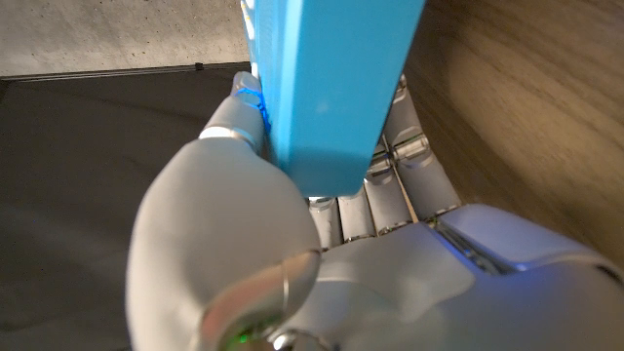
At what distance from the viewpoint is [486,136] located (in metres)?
0.144

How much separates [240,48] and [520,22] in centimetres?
89.4

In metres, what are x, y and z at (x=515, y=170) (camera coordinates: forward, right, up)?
(0.132, 0.123, 0.009)

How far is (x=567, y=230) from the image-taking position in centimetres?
11.4

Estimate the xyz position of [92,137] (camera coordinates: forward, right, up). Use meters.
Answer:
(0.575, -0.588, 0.118)

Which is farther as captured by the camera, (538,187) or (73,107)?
(73,107)

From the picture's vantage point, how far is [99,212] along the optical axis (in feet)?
1.588

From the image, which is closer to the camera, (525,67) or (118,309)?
(525,67)

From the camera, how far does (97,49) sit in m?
0.694

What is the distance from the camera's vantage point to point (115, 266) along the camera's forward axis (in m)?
0.435

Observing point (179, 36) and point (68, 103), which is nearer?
point (68, 103)

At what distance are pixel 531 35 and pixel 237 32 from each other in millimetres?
890

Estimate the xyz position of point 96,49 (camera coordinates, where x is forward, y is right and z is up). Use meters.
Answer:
(0.693, -0.696, 0.404)

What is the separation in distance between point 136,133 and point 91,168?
127 mm

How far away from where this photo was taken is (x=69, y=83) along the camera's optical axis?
0.662m

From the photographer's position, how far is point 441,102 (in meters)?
0.171

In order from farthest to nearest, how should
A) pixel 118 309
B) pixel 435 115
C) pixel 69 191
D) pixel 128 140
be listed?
pixel 128 140 → pixel 69 191 → pixel 118 309 → pixel 435 115

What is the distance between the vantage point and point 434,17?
16.4 centimetres

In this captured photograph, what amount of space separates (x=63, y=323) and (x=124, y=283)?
0.098 meters

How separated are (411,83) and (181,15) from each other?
0.843m

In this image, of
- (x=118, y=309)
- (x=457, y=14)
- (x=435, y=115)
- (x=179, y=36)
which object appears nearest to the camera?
(x=457, y=14)

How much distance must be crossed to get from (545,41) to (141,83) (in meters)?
0.915

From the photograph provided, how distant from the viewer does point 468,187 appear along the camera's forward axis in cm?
16.3
